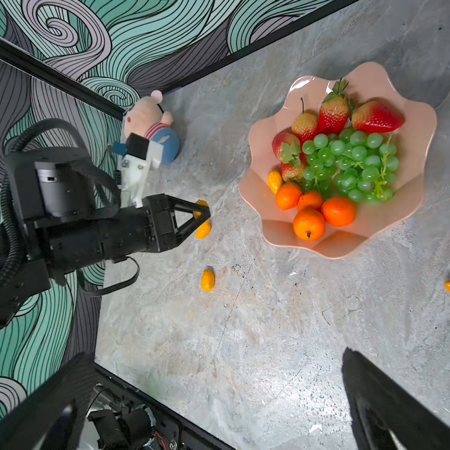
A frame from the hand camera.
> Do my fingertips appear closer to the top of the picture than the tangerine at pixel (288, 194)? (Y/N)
N.
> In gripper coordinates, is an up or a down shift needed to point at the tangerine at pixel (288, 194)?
Down.
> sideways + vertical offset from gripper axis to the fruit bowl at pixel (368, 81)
Right 0.203 meters, then up 0.091 meters.
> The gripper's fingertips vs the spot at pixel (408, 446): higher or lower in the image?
Higher.
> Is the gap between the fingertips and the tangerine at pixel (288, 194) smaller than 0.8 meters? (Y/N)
Y.
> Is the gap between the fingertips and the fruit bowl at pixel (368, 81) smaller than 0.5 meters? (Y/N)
Y.
